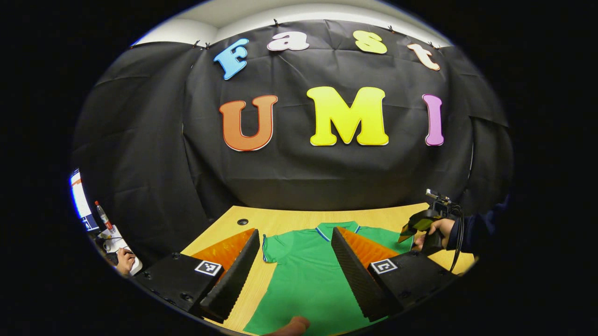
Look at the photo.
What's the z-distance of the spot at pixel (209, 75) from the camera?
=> 56.4 cm
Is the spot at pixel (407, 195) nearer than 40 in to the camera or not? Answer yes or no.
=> yes
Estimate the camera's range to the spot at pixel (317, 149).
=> 59.4 cm
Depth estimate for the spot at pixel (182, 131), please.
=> 60.0 cm
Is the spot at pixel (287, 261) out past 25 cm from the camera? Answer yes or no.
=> yes
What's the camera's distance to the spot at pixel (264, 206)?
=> 70.2 cm
